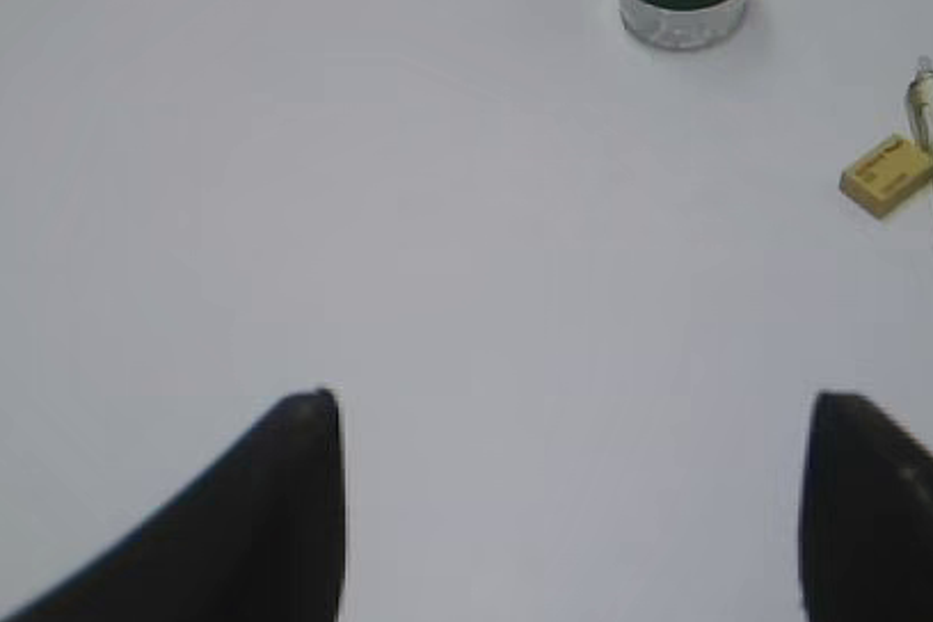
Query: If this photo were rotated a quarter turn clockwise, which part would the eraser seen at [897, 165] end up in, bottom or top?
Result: bottom
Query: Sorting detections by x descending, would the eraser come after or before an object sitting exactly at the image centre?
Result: before
